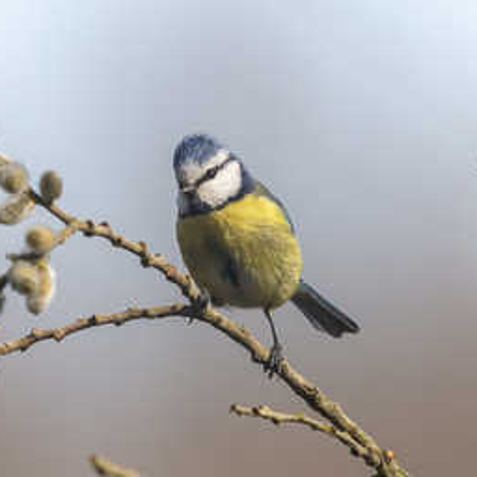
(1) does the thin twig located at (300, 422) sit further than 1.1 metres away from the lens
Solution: No.
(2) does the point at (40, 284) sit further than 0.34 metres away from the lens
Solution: Yes.
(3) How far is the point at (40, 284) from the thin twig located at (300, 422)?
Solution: It's about 0.109 metres.
